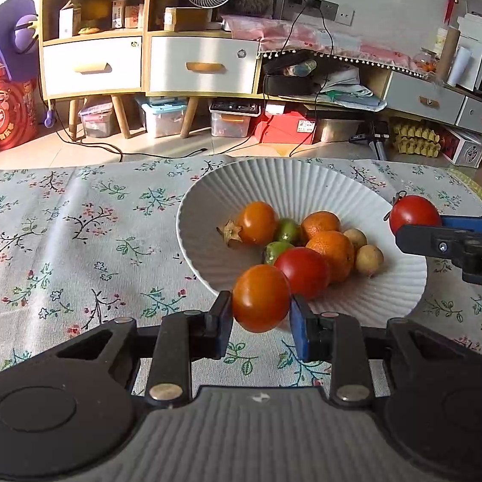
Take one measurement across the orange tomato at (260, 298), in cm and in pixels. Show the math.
Real size ~ 3.1 cm
Edge pixels: (259, 332), (263, 264)
Size in the image = sqrt((263 - 259)**2 + (332 - 264)**2) = 68 px
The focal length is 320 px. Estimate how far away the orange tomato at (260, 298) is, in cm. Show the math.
Depth = focal length * real size / size in the image = 320 * 3.1 / 68 = 14.6 cm
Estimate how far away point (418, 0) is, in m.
1.078
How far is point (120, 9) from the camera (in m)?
0.840
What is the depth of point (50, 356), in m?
0.062
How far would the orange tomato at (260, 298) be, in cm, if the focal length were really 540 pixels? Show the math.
Depth = focal length * real size / size in the image = 540 * 3.1 / 68 = 24.6 cm
